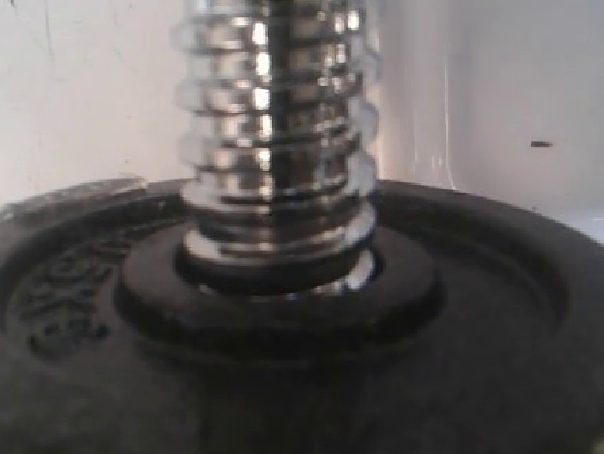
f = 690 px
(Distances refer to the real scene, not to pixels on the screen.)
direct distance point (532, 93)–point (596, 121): 1.6cm
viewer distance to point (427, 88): 15.8cm
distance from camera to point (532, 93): 16.0cm
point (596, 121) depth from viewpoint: 16.2cm
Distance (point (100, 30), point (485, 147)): 8.9cm
